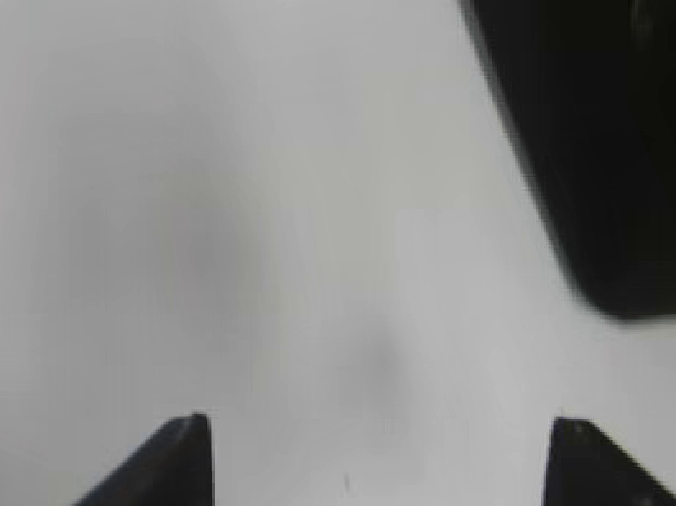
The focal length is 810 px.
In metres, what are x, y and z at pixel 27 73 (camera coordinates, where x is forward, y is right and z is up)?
(0.234, -0.088, 0.051)

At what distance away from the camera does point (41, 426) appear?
0.23 meters

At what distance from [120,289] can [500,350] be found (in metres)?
0.11

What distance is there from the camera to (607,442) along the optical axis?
107mm

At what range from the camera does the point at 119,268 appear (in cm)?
23.0

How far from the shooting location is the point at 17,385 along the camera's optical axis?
22.5cm

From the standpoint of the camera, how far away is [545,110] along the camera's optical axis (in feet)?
0.72

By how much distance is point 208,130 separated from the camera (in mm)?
236

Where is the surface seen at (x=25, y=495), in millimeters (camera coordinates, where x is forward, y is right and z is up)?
(223, -84, -66)

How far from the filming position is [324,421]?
0.754ft

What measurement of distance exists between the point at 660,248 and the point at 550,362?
4.5cm

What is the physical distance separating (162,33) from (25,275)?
3.11 inches

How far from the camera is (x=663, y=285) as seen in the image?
0.23 meters

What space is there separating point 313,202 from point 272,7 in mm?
60

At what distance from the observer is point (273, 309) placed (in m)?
0.23

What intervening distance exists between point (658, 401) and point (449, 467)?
0.07 meters

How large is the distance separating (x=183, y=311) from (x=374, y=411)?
0.06m

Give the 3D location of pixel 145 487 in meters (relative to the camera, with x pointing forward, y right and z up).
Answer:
(0.094, -0.022, -0.027)
